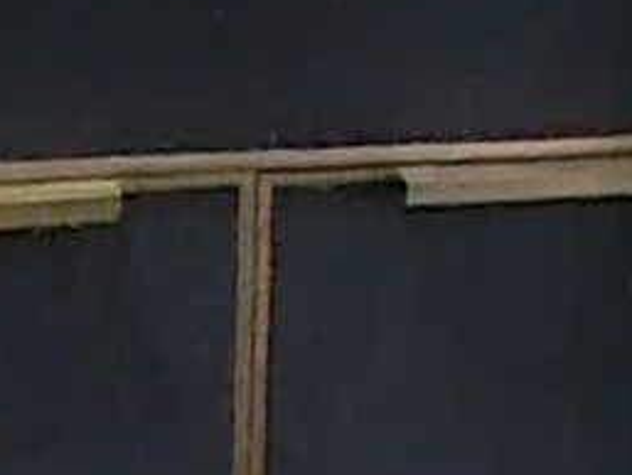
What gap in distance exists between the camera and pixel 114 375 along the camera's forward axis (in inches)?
27.49

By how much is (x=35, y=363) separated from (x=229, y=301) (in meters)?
0.08

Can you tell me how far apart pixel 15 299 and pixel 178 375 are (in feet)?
0.29

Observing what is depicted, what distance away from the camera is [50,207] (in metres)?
0.64

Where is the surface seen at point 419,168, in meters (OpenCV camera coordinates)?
(0.043, -0.029, 0.694)

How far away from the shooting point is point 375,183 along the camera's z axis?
69.5 centimetres

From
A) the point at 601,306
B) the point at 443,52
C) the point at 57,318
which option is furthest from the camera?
the point at 443,52

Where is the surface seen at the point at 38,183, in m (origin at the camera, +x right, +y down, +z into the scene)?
(-0.106, -0.021, 0.643)

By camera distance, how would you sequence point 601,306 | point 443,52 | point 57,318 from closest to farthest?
point 57,318, point 601,306, point 443,52

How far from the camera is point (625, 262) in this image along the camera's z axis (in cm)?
73.8

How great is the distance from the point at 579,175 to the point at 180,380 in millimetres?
192

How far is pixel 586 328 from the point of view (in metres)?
0.75

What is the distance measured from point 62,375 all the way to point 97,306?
1.42 inches

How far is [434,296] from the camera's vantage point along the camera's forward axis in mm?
719

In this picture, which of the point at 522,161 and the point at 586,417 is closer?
the point at 522,161

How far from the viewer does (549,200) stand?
0.71 meters

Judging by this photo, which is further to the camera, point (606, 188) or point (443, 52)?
point (443, 52)

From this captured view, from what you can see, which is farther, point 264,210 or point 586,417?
point 586,417

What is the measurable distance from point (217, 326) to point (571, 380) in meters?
0.17

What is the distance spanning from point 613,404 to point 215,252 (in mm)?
216

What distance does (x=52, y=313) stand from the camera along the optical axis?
669 mm

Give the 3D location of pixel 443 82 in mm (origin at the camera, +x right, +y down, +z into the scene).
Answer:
(66, -80, 853)

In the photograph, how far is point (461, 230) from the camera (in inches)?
27.57
